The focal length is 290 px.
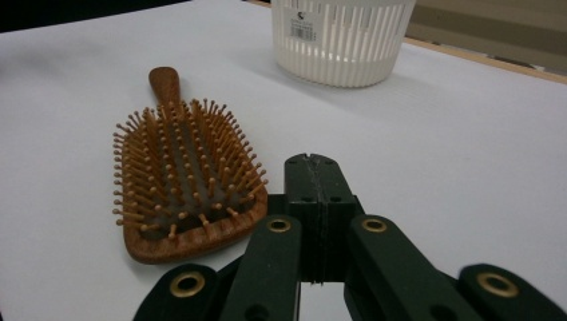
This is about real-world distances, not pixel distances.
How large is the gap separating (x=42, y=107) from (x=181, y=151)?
0.191 m

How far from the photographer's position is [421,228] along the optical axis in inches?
6.93

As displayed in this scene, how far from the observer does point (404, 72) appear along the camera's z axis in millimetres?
351

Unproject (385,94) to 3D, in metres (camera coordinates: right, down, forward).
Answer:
(0.109, -0.070, 0.308)

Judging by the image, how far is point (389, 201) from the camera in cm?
19.2

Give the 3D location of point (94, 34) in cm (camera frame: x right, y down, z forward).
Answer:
(-28.8, -19.3, 44.1)

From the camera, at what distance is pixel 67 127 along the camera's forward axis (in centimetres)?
25.0

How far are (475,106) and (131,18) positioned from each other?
54.8 centimetres

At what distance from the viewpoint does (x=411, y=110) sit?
0.283 meters

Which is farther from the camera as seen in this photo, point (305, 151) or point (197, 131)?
point (305, 151)

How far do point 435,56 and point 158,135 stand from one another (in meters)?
0.373

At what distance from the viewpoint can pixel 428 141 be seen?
24.4 cm

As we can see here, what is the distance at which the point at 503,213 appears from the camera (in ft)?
0.608

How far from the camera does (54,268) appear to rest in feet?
0.498

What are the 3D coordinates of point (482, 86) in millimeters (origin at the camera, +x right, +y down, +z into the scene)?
(226, -84, 326)

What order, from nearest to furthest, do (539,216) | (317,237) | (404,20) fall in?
(317,237) → (539,216) → (404,20)

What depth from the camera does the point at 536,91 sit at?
1.046 ft

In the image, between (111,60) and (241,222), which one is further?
(111,60)

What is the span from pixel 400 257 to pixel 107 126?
10.51 inches

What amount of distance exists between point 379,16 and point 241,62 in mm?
173

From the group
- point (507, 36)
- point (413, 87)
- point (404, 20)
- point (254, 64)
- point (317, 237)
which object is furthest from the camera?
point (507, 36)

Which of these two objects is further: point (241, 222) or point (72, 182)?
point (72, 182)
